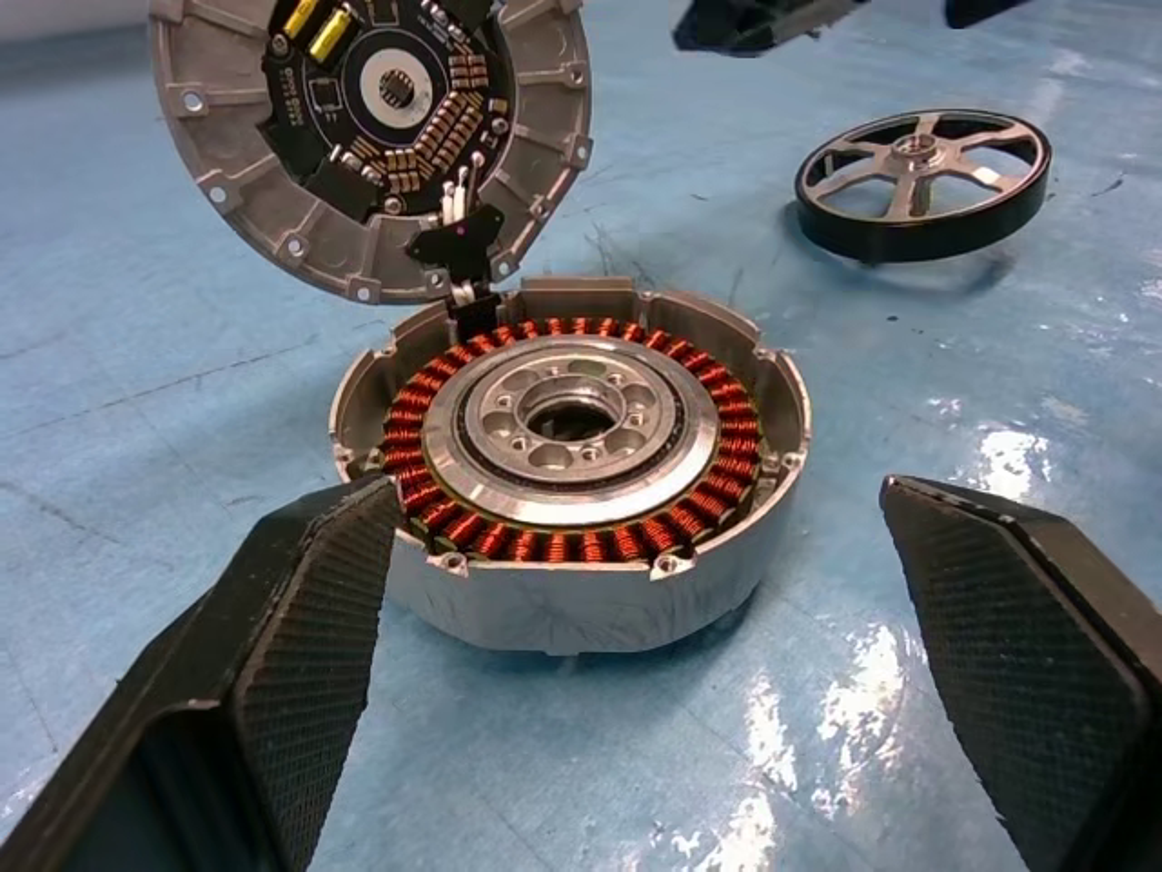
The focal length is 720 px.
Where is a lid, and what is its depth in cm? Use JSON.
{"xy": [345, 128], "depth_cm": 15.8}
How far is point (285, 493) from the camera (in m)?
0.17
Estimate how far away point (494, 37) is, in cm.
16.7
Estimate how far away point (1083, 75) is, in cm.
46.5
